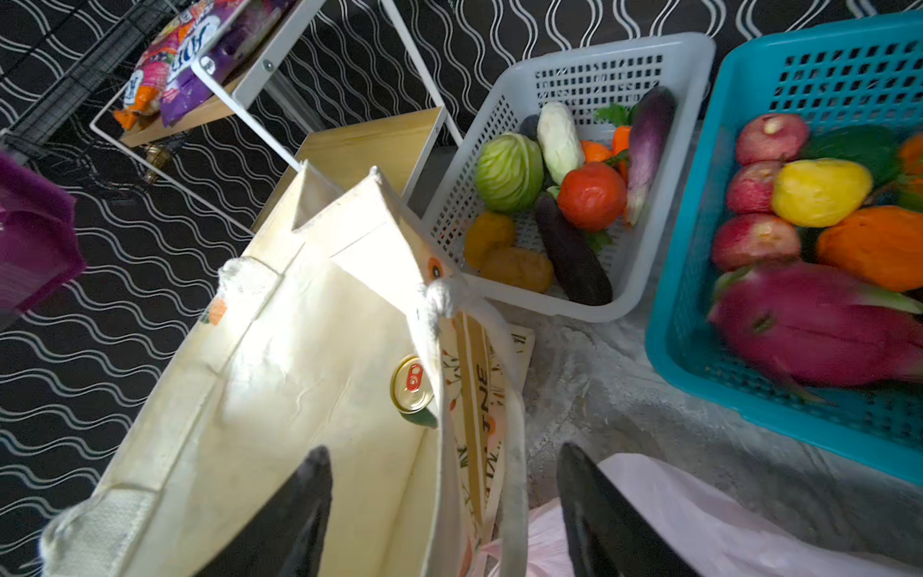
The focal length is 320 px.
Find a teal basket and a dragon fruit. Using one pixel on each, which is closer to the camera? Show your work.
Teal basket: at (674, 320), depth ≈ 26.0 cm
Dragon fruit: at (818, 325), depth ≈ 22.4 cm
Comparison: 22.4 < 26.0
Closer to the camera: dragon fruit
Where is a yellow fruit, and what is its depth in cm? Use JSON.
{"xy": [818, 190], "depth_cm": 25.8}
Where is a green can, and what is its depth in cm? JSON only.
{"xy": [412, 383], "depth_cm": 31.5}
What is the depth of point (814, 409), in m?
0.259
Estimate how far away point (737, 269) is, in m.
0.270
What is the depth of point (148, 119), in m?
0.341
